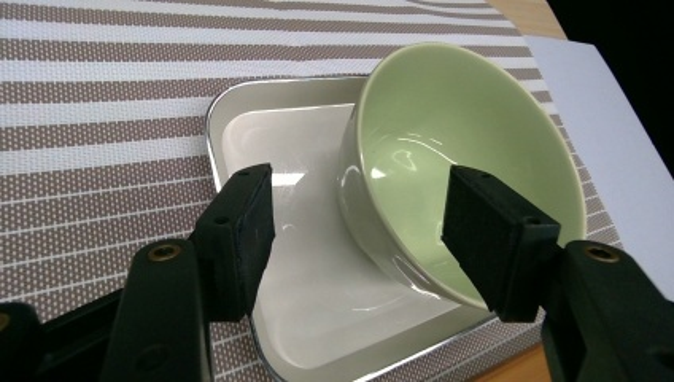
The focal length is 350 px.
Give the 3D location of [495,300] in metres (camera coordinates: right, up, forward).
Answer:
(0.038, -0.026, 0.084)

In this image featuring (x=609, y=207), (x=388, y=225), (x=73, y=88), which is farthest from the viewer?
(x=609, y=207)

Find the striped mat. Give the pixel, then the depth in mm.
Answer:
(102,118), 161 mm

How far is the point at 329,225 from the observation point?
0.594 feet

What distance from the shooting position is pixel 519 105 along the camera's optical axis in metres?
0.179

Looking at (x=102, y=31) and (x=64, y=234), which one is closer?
(x=64, y=234)

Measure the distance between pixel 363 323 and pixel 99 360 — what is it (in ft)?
0.414

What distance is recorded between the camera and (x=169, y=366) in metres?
0.048

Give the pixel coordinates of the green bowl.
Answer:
[460,159]

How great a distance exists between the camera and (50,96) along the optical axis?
156 millimetres

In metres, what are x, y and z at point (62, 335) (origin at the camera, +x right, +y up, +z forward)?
(-0.050, -0.026, 0.063)

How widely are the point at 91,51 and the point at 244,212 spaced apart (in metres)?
0.153

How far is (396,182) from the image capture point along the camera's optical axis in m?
0.204

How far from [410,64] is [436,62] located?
15mm

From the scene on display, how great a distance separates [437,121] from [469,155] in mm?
28

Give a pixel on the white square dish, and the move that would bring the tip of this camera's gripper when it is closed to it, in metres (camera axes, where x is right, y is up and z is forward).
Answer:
(318, 319), offset (-0.019, -0.059, 0.052)

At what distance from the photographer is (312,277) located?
16.9cm

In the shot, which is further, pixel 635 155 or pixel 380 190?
pixel 635 155

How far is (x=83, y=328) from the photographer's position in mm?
65

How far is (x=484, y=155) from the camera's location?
0.199 m
